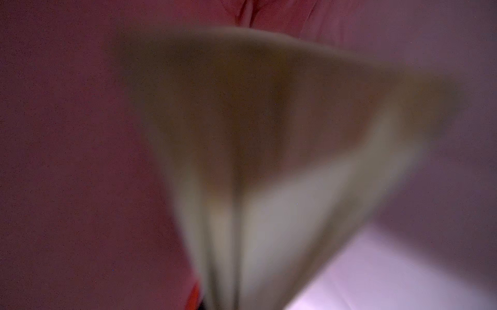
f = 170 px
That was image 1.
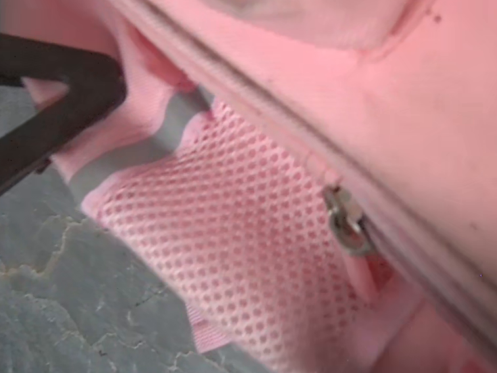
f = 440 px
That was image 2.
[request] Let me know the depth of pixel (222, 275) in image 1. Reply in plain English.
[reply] Maybe 2.9 inches.
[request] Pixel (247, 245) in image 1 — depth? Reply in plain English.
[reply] 3.9 inches or so.
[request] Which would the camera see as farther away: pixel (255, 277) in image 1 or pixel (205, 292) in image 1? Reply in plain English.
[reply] Pixel (255, 277) in image 1 is the farther one.
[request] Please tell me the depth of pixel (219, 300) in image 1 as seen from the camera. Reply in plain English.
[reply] It's about 2.7 inches away.
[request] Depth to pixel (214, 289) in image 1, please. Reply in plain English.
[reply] 2.8 inches, roughly.
